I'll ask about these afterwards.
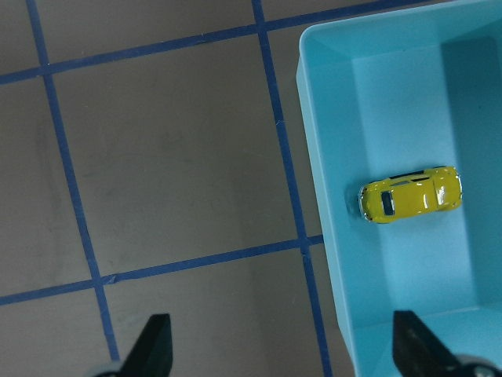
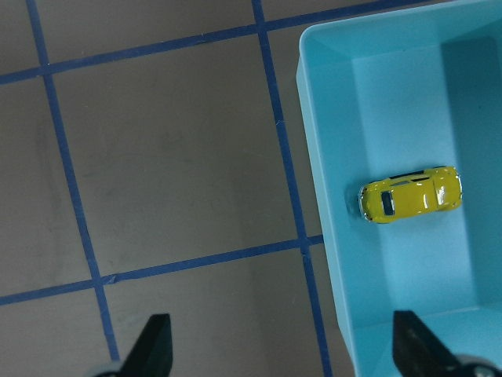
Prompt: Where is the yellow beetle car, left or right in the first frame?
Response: Right

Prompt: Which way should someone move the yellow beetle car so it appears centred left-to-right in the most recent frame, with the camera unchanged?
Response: Left

